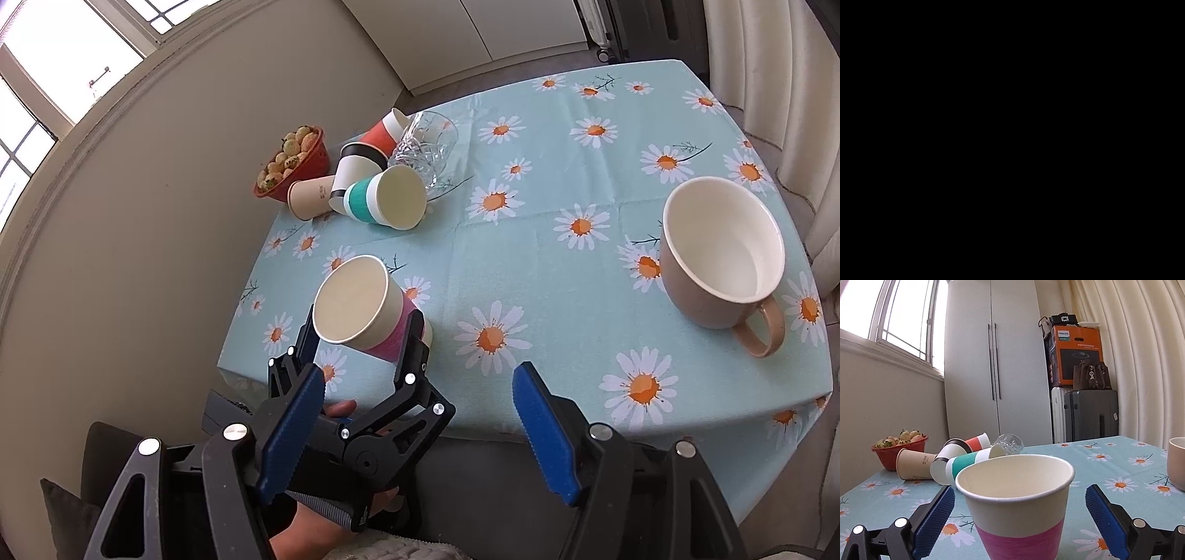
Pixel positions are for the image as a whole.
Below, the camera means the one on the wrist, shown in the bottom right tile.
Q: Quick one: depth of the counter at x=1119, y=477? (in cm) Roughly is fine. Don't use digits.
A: twenty-five centimetres
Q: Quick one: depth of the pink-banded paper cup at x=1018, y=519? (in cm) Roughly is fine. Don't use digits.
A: eight centimetres
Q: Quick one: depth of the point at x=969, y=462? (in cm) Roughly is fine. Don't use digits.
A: twenty-six centimetres
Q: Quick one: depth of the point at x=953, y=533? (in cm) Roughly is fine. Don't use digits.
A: sixteen centimetres
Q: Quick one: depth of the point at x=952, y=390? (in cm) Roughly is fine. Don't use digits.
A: one hundred sixty-four centimetres
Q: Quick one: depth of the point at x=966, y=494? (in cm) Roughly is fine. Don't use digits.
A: eight centimetres
